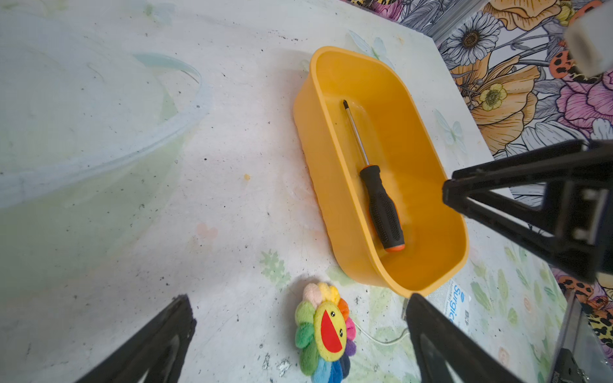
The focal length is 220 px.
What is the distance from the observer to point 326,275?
22.3 cm

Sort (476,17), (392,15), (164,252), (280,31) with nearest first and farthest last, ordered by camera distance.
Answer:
(164,252)
(280,31)
(392,15)
(476,17)

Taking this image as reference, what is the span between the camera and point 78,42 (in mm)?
172

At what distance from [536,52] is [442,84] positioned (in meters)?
0.229

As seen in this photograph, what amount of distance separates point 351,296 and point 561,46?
74.3cm

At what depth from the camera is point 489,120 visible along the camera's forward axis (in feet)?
2.078

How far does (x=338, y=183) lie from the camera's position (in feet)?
0.652

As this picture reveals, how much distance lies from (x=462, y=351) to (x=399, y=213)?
26.2 centimetres

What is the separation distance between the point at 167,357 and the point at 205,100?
0.199m

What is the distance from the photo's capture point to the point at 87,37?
0.177 metres

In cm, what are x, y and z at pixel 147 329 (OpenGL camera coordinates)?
(-5.4, -4.3, -7.4)

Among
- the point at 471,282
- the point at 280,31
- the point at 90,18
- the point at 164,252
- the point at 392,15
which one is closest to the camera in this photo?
the point at 164,252

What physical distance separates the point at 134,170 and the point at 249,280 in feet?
0.400

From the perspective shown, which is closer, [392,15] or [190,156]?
[190,156]

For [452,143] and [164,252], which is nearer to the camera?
[164,252]

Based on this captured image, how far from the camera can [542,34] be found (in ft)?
1.744

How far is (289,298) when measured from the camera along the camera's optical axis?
0.198 metres

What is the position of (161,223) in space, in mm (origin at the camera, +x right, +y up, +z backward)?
(-111, -22, -166)

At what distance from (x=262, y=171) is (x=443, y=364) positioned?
0.609 ft

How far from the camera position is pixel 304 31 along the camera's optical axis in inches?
13.01

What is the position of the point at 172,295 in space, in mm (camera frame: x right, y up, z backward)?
(-96, -70, -157)

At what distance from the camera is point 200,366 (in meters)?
0.153

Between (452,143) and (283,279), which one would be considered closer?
(283,279)
